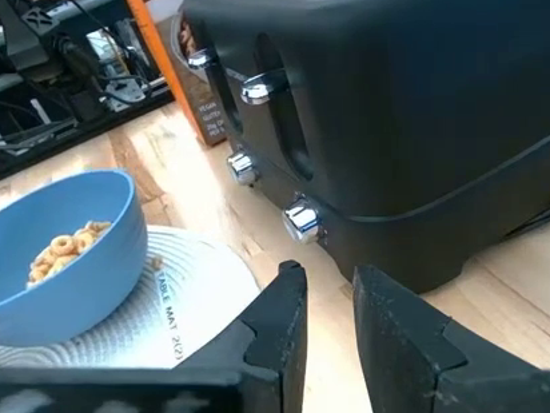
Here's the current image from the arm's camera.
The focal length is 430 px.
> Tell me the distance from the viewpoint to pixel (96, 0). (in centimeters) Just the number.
114.1
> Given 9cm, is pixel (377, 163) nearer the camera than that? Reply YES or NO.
NO.
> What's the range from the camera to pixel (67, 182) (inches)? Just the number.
15.2
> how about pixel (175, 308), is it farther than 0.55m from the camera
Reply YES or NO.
NO.
